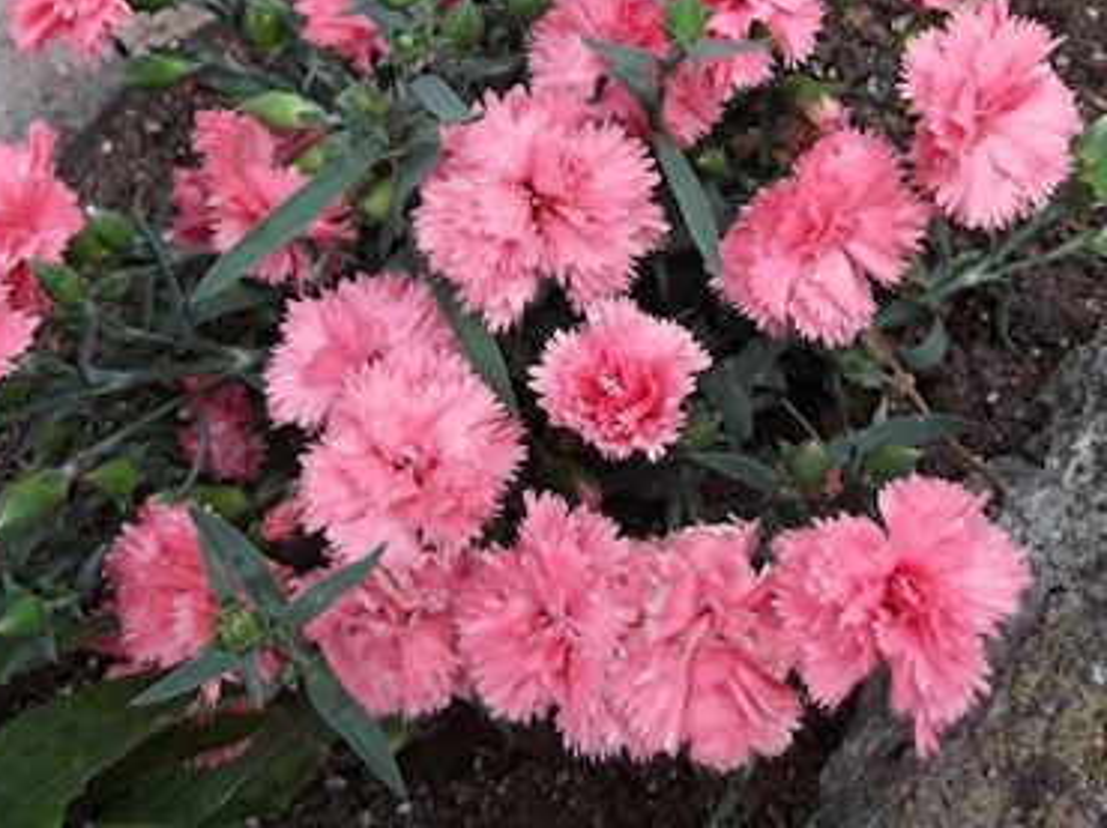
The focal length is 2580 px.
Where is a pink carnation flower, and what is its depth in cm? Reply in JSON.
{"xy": [902, 602], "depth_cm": 52.0}
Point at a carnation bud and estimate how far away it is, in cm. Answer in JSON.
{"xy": [285, 112], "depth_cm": 56.1}
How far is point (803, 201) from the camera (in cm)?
55.3
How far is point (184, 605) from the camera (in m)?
0.57
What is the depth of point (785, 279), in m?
0.55
